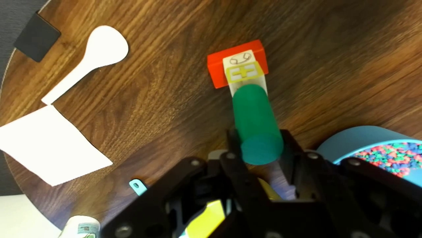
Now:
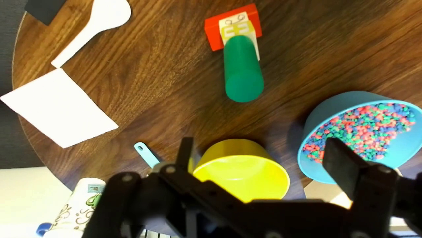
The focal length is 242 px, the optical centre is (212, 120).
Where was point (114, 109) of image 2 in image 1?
[109, 146]
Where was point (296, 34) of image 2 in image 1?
[303, 70]
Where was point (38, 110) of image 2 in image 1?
[26, 148]
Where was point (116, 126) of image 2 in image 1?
[111, 163]
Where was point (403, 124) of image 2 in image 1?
[417, 161]
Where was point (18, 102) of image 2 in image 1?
[4, 140]
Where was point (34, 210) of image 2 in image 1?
out of view
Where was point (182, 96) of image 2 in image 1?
[182, 131]
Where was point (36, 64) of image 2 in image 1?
[25, 101]
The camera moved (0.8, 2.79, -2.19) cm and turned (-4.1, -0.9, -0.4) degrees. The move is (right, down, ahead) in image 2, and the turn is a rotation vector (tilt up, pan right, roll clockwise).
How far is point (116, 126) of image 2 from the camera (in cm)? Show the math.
Match in image 1: (111, 163)
Lens distortion: small
Without the rotation = (111, 163) rotated by (4.1, 0.9, 0.4) degrees = (116, 144)
Parallax in y = 144 - 126 = 18 px
Pixels from centre = 144 - 120 = 24 px
Depth = (focal length × move down - pixels from centre × move ahead) / parallax = (242 × 2.79 - 24 × (-2.19)) / 18 = (675.18 - (-52.56)) / 18 = 727.74 / 18 = 40.4 cm
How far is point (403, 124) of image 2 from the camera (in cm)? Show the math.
Match in image 1: (417, 161)
Lens distortion: small
Without the rotation = (417, 161) rotated by (4.1, 0.9, 0.4) degrees = (421, 145)
Parallax in y = 145 - 124 = 21 px
Pixels from centre = 145 - 120 = 25 px
Depth = (focal length × move down - pixels from centre × move ahead) / parallax = (242 × 2.79 - 25 × (-2.19)) / 21 = (675.18 - (-54.75)) / 21 = 729.93 / 21 = 34.8 cm
